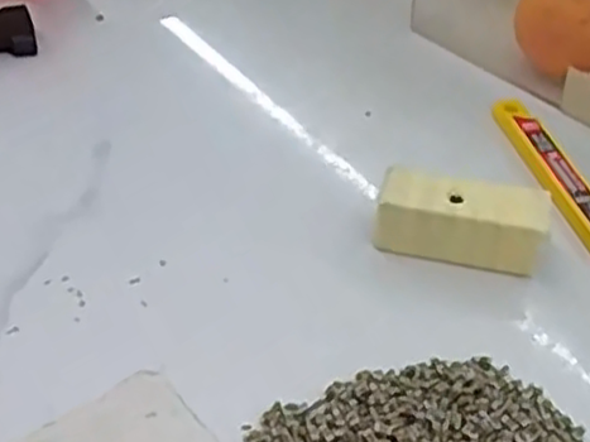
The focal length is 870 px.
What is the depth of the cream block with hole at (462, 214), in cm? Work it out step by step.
Opposite edges: (376, 207), (548, 235)
True size ≈ 6.8 cm
Apparent size = √((548 − 376)² + (235 − 207)²) = 174 px
Depth = focal length × true size / apparent size = 870 × 6.8 / 174 = 34.0 cm
